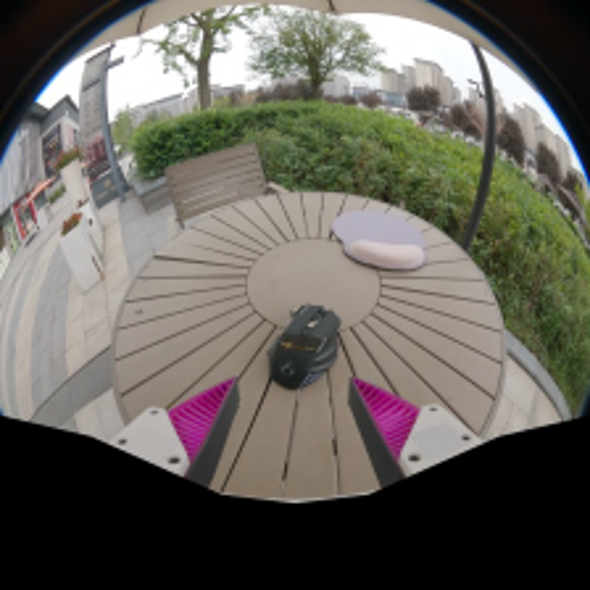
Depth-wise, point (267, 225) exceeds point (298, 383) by 283 mm.
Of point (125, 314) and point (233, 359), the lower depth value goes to point (233, 359).
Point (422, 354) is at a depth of 300 mm.
